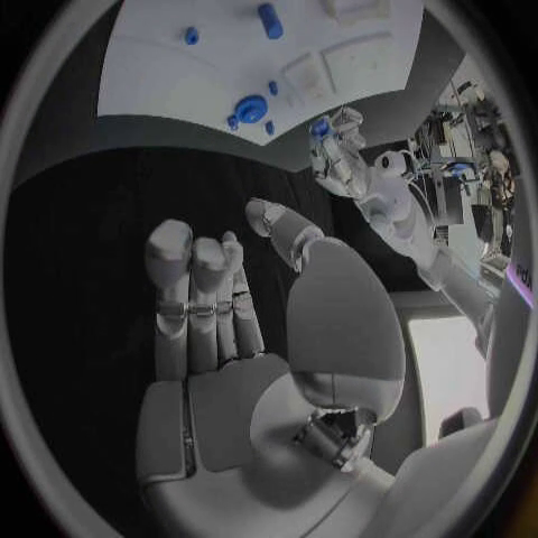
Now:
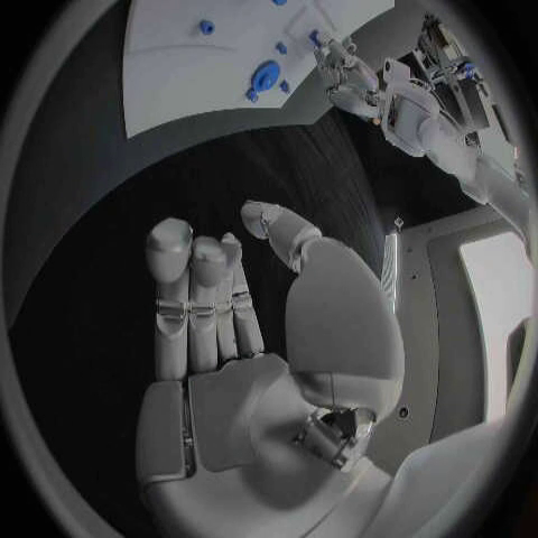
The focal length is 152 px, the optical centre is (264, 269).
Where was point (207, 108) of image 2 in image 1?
[185, 117]
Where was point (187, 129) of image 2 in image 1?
[161, 130]
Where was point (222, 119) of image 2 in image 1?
[199, 134]
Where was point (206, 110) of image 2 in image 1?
[183, 119]
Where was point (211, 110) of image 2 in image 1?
[188, 121]
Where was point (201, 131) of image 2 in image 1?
[175, 137]
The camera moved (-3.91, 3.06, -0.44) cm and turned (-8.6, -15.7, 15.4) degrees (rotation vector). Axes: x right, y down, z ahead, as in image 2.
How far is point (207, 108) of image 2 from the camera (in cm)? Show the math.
Same point in image 1: (185, 117)
Lens distortion: too large to triangulate
Depth ~ 21.4 cm
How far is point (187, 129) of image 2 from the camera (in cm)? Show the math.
Same point in image 1: (161, 130)
Lens distortion: too large to triangulate
Depth ~ 23.3 cm
